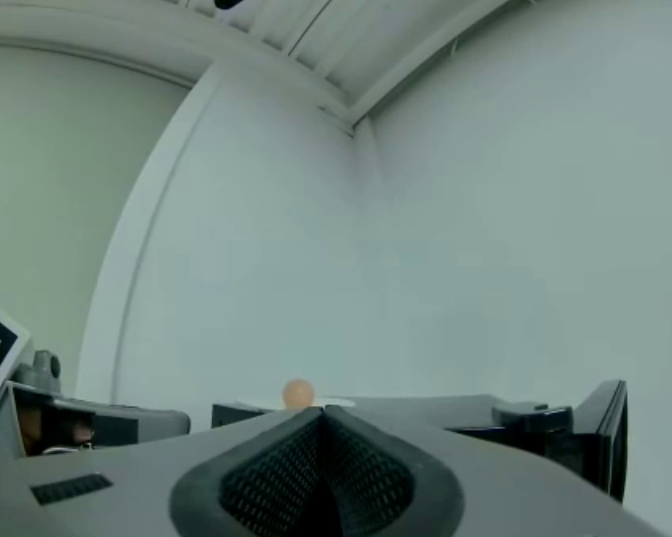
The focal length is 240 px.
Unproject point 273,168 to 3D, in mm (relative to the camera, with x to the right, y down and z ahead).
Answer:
(-288, -469, 1064)

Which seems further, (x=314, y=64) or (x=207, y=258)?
(x=314, y=64)

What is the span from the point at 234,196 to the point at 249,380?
672 millimetres

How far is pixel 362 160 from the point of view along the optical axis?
4.885ft

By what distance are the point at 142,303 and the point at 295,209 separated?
707 mm

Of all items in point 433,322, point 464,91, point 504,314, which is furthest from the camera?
point 464,91

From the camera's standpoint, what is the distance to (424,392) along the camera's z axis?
83.2 cm

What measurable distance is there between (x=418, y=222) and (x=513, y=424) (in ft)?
3.388

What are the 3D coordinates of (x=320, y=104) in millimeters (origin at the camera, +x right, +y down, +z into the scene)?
(-100, -1162, 1543)

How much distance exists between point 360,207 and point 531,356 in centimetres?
107.6

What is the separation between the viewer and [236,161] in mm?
948

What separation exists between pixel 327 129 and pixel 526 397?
1.720m

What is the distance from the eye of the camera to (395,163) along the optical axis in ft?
4.282

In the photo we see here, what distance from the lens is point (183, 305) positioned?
0.638m

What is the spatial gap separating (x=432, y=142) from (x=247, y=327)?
47.84 inches

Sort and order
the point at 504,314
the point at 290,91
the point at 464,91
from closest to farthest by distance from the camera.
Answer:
the point at 504,314 → the point at 464,91 → the point at 290,91

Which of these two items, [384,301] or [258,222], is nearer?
[258,222]

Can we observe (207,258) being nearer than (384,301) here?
Yes

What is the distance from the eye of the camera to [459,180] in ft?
3.191

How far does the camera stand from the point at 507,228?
771 millimetres

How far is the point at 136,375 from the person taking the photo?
1.594ft

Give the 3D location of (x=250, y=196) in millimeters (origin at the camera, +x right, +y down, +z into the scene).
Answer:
(-342, -294, 931)

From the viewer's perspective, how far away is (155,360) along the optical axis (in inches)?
20.94
